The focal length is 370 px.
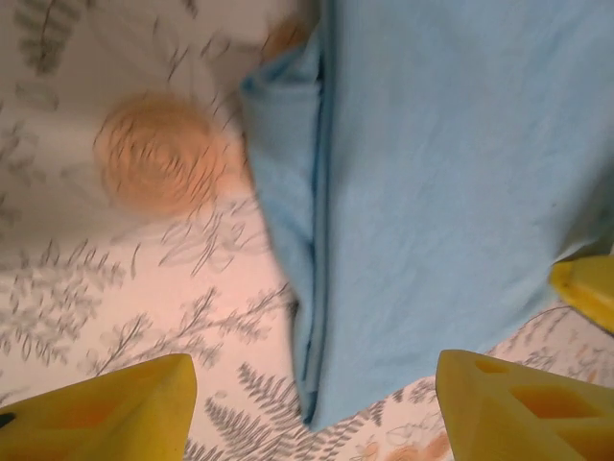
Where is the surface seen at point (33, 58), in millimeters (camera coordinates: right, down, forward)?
(-73, -46, 98)

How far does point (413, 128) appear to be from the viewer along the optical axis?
15.1 centimetres

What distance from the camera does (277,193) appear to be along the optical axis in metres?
0.14

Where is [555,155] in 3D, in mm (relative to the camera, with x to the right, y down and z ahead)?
(138, -43, 207)

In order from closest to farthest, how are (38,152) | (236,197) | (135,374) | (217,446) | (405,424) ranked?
1. (135,374)
2. (38,152)
3. (236,197)
4. (217,446)
5. (405,424)

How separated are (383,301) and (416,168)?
0.06 m

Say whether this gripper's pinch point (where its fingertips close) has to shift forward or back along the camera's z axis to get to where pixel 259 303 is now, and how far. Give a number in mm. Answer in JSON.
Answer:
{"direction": "forward", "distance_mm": 62}

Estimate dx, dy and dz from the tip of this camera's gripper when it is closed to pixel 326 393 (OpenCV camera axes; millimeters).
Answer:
(6, 42, 81)

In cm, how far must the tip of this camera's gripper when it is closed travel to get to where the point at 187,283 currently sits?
6.6

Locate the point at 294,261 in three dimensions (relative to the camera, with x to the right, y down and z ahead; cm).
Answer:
(-0.7, 1.2, 15.1)

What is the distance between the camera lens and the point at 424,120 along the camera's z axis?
0.502 ft

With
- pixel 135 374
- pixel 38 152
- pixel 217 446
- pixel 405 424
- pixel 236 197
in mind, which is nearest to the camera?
pixel 135 374

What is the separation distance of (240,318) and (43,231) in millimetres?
75

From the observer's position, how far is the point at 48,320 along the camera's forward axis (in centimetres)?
11.7

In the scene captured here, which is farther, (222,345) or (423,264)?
(423,264)

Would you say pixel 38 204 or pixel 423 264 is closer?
pixel 38 204

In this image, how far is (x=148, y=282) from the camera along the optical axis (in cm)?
13.0

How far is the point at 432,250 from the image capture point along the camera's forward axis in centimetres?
18.0

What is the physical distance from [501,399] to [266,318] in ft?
0.35

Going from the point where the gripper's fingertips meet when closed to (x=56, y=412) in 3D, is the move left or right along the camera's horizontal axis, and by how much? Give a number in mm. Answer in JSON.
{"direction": "left", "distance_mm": 47}

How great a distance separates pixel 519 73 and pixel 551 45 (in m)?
0.02

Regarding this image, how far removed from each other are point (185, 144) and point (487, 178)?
14.4 centimetres

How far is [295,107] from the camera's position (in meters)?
0.12

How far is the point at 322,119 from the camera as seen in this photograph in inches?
5.11

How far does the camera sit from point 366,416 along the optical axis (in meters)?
0.22
